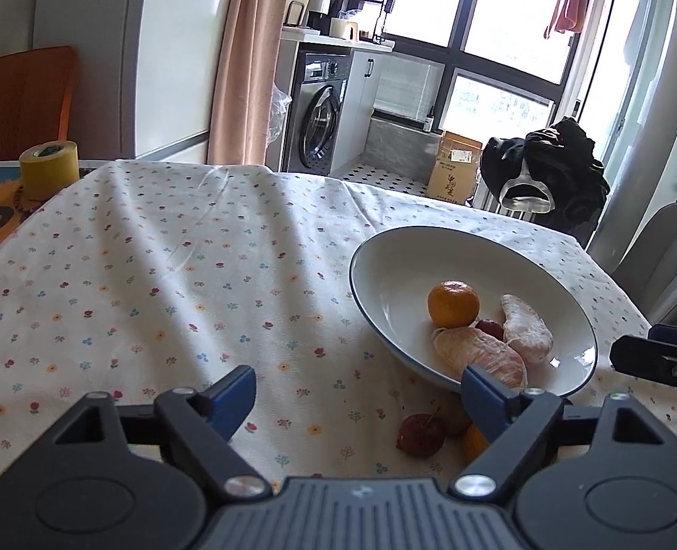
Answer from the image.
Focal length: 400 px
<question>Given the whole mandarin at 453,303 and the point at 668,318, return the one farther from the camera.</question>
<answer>point at 668,318</answer>
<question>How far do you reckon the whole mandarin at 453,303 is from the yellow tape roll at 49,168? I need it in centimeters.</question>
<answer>44.7</answer>
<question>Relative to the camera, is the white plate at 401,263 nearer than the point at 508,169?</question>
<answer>Yep</answer>
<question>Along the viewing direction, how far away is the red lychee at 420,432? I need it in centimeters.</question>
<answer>20.0</answer>
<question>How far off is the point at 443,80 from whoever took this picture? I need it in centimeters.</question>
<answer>247.7</answer>
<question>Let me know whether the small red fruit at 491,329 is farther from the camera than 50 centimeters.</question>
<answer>Nope</answer>
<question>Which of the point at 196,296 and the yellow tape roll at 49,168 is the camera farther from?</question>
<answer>yellow tape roll at 49,168</answer>
